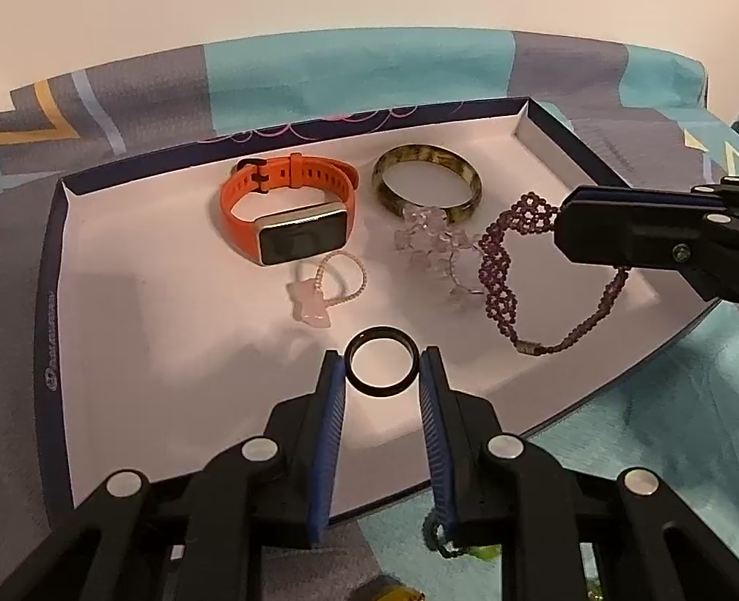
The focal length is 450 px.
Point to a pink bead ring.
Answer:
(328, 285)

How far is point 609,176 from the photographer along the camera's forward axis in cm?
23.4

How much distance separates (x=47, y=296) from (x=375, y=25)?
0.283 meters

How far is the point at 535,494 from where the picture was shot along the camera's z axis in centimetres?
6.8

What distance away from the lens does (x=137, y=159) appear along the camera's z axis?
19.8 centimetres

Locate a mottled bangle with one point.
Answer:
[427, 183]

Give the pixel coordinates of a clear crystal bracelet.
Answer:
(434, 245)

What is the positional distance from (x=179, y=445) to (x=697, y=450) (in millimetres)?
221

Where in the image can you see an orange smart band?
(287,216)

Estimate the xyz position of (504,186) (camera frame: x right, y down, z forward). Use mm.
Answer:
(81, -67, 256)

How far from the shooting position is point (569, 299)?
0.684 ft

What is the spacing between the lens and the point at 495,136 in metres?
0.285

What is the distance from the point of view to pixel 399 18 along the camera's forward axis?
0.293m

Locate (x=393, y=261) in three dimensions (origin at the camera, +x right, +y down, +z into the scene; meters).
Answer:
(0.011, -0.018, 0.211)

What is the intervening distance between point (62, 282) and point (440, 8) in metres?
0.319

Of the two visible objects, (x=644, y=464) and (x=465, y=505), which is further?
(x=644, y=464)

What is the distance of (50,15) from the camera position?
190 millimetres

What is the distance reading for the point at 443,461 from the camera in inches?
3.18

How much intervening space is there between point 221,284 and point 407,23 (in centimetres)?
24.7

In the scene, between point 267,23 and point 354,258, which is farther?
point 267,23

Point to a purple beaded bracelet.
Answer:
(511, 274)

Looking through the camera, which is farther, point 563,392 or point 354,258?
point 354,258

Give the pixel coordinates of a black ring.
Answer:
(380, 362)
